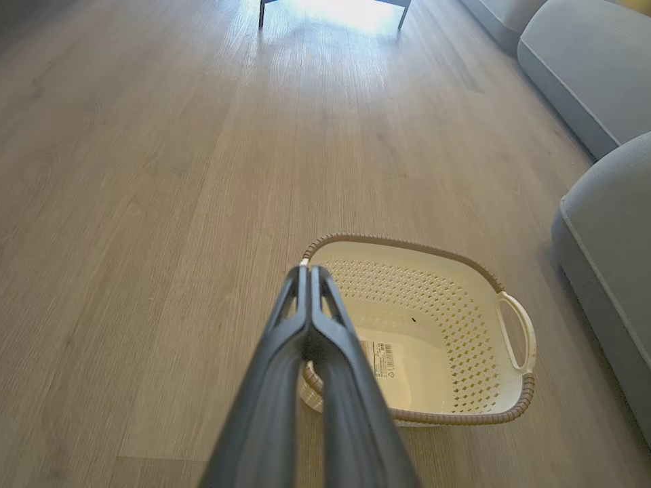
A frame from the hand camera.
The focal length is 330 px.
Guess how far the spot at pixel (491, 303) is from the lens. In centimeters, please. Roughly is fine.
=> 49 cm
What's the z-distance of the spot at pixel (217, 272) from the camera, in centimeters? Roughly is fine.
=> 58 cm
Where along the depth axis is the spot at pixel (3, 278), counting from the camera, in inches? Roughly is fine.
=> 20 in
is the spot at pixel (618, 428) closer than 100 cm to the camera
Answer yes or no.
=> yes
